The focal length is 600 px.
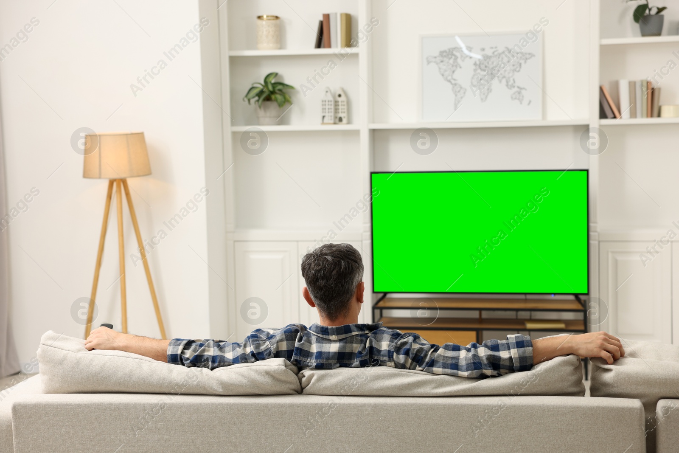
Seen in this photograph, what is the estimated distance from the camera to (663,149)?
3.71 meters

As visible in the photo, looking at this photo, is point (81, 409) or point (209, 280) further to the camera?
point (209, 280)

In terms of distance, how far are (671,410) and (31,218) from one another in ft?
12.0

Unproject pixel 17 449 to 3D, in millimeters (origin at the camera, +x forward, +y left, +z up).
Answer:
(1423, 760, -527)

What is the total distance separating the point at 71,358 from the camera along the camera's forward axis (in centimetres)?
145

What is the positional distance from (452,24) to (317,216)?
1.51 metres

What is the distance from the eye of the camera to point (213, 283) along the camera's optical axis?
147 inches

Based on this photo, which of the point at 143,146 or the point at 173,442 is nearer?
the point at 173,442

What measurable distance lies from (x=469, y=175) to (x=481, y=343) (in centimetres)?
98

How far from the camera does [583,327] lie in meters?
3.52

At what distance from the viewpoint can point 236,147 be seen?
406 centimetres

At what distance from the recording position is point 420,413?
4.31 ft

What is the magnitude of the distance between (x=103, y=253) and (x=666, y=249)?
11.1 feet

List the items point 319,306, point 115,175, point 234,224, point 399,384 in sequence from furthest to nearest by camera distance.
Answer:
point 234,224 → point 115,175 → point 319,306 → point 399,384

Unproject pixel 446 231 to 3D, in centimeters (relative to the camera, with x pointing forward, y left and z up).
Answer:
(359, -64, -3)

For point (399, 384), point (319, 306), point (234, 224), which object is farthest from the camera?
point (234, 224)

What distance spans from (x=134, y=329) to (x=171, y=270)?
47 centimetres

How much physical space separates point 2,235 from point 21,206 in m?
0.21

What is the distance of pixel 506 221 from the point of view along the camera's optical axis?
11.6ft

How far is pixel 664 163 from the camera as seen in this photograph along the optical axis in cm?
371

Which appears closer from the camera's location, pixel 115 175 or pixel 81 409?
pixel 81 409

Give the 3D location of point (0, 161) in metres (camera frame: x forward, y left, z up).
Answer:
(3.70, 2.08, 0.40)

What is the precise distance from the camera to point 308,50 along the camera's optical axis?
151 inches
